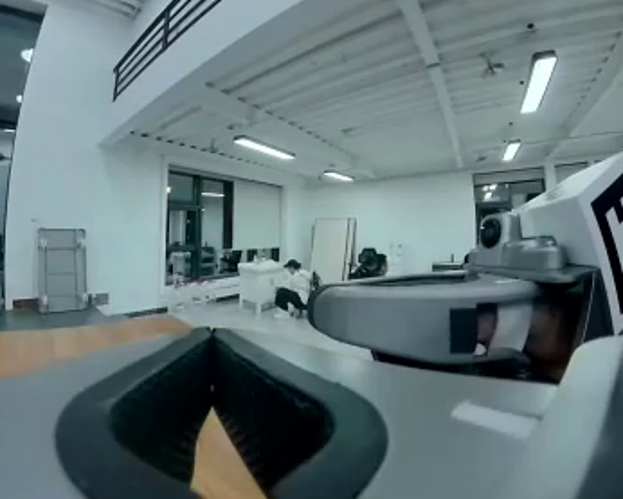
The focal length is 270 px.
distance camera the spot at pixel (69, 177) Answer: approx. 250.3 cm
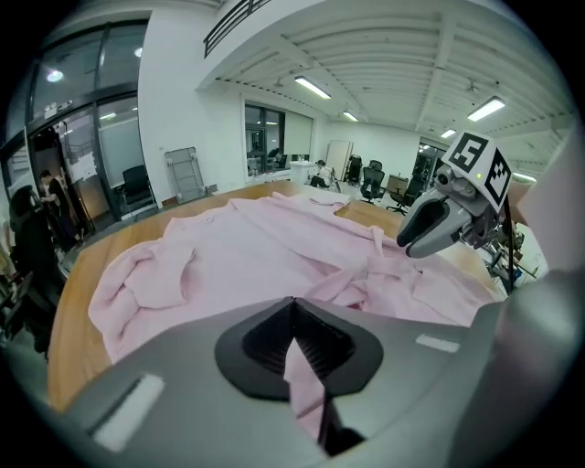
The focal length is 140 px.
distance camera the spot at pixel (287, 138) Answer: approx. 443.8 cm
